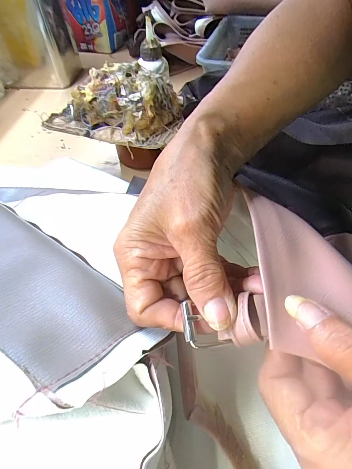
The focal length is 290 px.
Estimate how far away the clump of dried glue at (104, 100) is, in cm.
34.4
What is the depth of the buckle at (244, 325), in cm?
14.0
